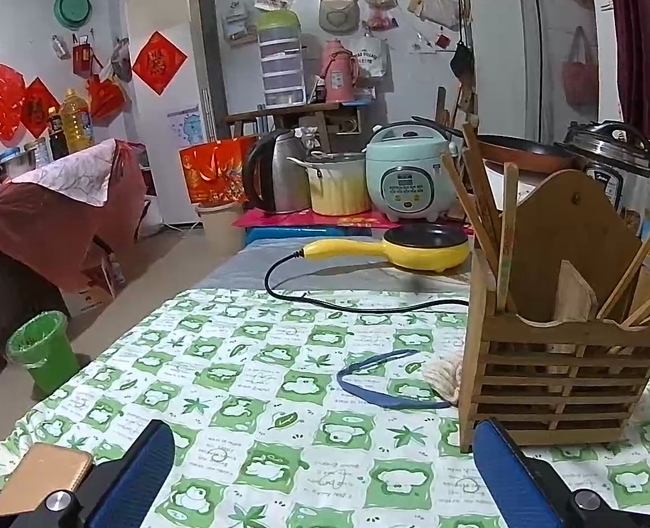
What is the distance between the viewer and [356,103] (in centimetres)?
188.4

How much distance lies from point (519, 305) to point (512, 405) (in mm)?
72

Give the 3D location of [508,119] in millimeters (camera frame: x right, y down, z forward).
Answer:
(1066, -891, 1896)

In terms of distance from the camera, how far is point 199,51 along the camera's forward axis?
1985mm

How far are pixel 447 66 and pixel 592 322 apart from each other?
2.299m

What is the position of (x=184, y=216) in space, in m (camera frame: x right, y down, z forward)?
(-0.994, -0.359, 2.512)

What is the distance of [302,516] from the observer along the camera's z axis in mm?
195

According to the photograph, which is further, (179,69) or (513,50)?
(179,69)

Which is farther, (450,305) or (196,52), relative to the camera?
(196,52)

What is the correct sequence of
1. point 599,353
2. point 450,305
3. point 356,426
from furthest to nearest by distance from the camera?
point 450,305 → point 356,426 → point 599,353

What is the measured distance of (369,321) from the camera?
1.423ft

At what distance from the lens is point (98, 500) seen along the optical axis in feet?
0.191

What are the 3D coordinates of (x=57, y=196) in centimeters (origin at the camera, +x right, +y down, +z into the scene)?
(-105.7, -31.4, 118.7)

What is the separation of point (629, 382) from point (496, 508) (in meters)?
0.130

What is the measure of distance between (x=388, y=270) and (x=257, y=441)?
398mm

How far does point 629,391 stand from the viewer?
7.55 inches

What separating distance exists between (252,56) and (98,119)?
4.137 feet

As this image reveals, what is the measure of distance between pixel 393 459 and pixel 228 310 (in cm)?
32.8

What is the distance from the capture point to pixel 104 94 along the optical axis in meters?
2.214

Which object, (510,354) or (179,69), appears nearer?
(510,354)

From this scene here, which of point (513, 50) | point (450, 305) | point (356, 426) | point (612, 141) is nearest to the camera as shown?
point (356, 426)

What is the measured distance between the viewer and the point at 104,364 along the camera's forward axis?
0.378 meters

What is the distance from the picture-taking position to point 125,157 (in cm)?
162.8
